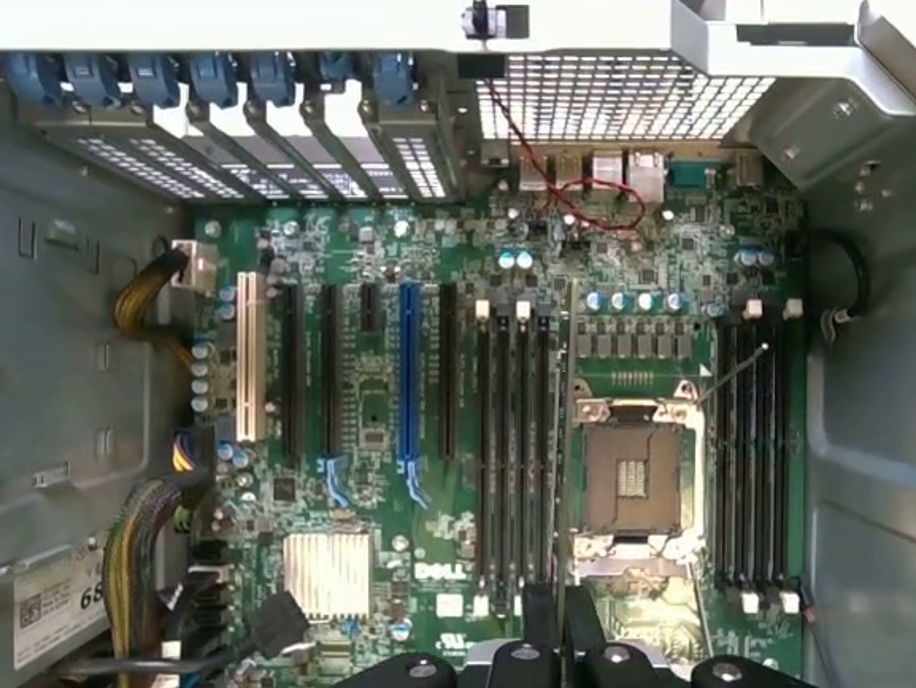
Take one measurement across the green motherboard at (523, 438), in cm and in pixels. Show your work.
Real size: about 30.4 cm
Endpoints: (218, 468), (801, 412)
Apparent size = sqrt((801 - 218)^2 + (468 - 412)^2) = 586 px
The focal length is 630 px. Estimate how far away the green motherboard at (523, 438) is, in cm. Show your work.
Depth = focal length * real size / apparent size = 630 * 30.4 / 586 = 32.7 cm
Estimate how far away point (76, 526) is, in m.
0.254
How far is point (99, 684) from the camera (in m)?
0.265
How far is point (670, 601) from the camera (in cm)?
32.9
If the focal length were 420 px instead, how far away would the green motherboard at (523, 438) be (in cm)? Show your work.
Depth = focal length * real size / apparent size = 420 * 30.4 / 586 = 21.8 cm
